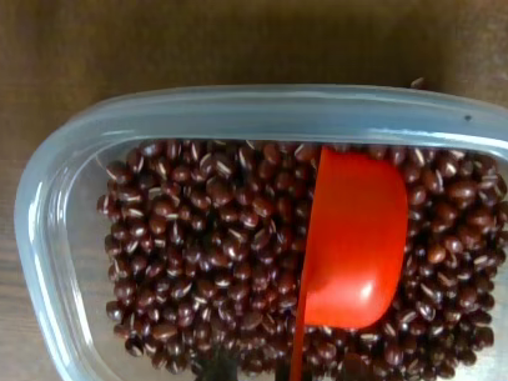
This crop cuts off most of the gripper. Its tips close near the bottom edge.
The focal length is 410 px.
[request] Is the pointing axis of your fingers within 1.3 centimetres of the orange-red plastic scoop? Answer yes or no.
[reply] No
[request] Project the fingertip-to-orange-red plastic scoop vector onto the approach axis: how long is it? A rough figure will do. Spell it out.
[reply] Three centimetres
